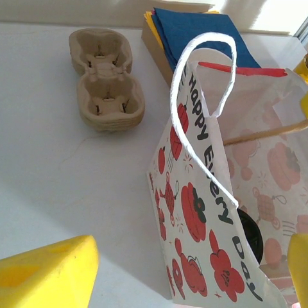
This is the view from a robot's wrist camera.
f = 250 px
aim check on the red-and-white paper bag at [201, 212], tolerance 2 inches

No.

How far does the hand need to go straight ahead to be even with the red-and-white paper bag at [201, 212]?

4.3 inches.

Please say distance from gripper finger tip until the wooden stir stick at [265, 133].

9.5 inches.

